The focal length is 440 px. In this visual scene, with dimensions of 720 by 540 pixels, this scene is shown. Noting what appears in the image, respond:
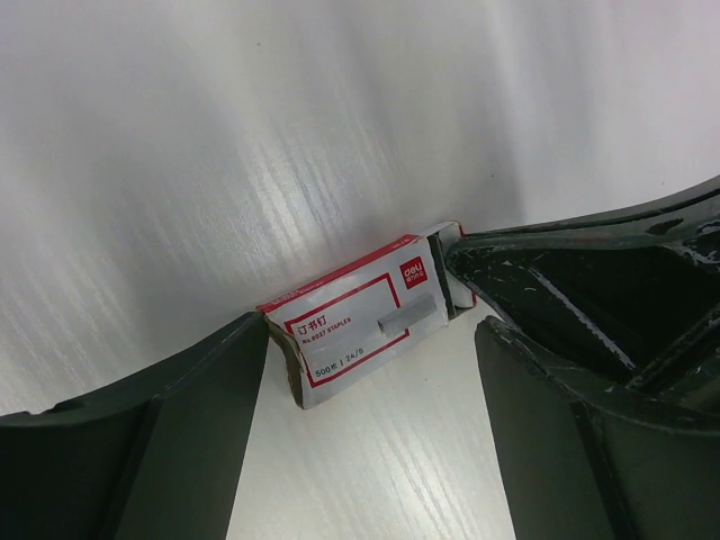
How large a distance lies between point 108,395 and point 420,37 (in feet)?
0.517

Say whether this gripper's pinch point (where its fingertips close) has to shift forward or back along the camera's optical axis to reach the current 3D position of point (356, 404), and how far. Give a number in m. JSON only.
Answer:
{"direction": "forward", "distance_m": 0.025}

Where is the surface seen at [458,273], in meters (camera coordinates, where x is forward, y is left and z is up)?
(0.175, -0.037, -0.001)

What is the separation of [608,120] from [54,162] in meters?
0.242

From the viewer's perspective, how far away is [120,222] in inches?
5.02

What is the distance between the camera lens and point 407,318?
0.168m

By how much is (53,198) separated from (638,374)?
173 mm

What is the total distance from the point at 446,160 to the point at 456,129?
0.013 metres

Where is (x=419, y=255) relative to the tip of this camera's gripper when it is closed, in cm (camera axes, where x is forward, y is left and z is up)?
(1.8, -1.9, 2.5)

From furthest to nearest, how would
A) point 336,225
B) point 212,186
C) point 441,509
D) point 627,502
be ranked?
point 441,509, point 336,225, point 212,186, point 627,502

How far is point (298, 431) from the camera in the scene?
6.46 inches

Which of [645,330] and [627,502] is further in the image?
[645,330]

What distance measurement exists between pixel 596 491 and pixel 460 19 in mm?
173

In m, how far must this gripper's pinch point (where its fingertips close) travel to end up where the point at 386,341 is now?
0.019

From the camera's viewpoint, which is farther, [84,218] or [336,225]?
[336,225]

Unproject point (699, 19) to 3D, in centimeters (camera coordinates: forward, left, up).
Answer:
(25.4, -19.4, 14.6)

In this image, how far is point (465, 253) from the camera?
17.0 centimetres

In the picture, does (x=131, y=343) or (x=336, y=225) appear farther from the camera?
(x=336, y=225)

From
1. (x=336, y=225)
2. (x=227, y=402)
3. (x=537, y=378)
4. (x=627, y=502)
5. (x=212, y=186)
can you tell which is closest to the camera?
(x=627, y=502)

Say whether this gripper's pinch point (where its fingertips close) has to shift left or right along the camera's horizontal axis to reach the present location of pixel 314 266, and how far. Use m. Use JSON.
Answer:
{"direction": "left", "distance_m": 0.019}

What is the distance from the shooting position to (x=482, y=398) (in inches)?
8.20

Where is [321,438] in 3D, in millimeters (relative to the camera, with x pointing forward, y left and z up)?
(169, 17, -65)

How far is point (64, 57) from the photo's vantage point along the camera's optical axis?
4.58 inches

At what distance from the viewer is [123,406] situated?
0.243 ft

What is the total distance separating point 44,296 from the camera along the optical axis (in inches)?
4.76

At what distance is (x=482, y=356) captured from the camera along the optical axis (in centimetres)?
14.0

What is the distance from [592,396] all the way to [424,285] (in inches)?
3.69
